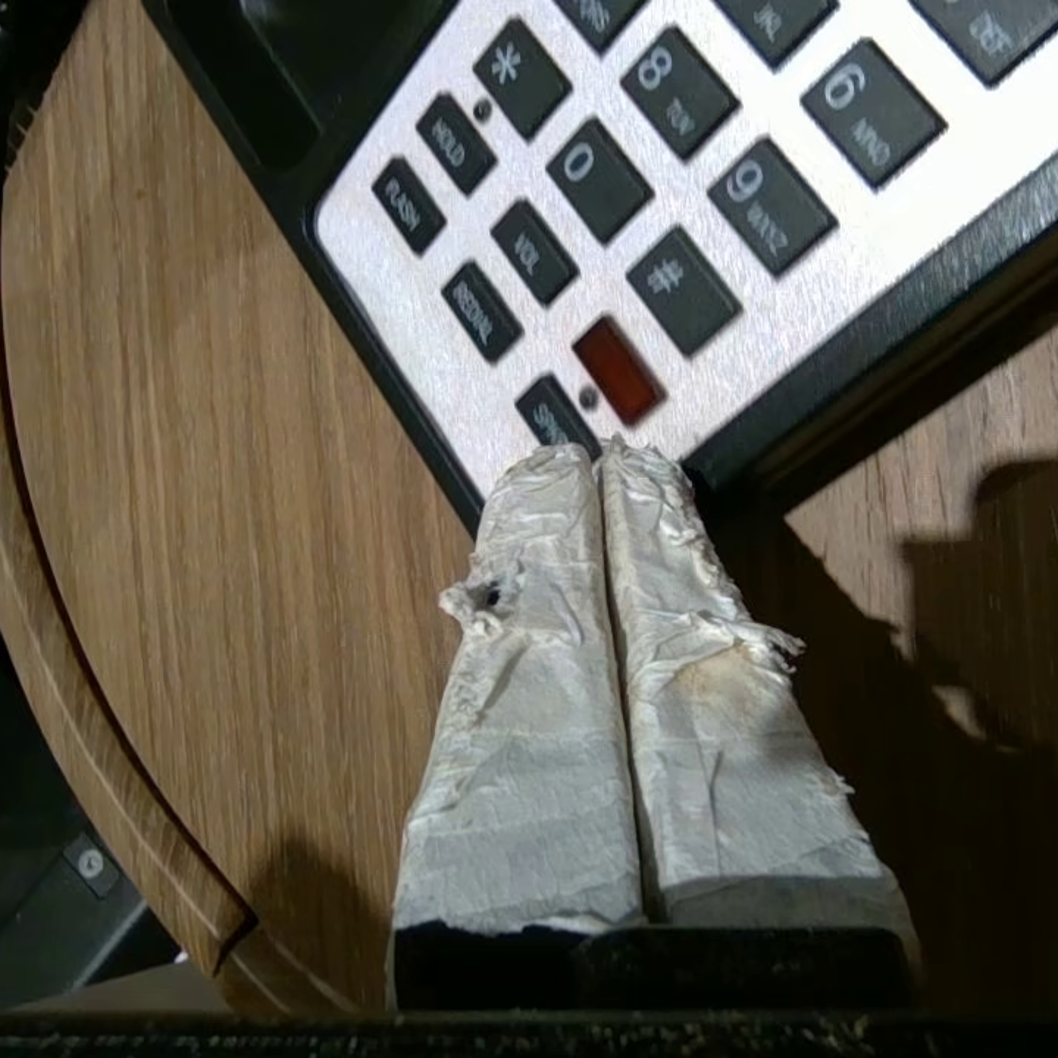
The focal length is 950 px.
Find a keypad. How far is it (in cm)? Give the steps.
Location: (864, 105)
Edges: (831, 67), (911, 158)
Size in pixels = sqrt((911 - 831)^2 + (158 - 67)^2) = 121 px
Actual size: about 1.5 cm
Depth = focal length * actual size / size in pixels = 950 * 1.5 / 121 = 11.8 cm
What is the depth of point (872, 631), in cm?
15.2
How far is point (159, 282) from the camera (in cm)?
22.4
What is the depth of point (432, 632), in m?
0.190
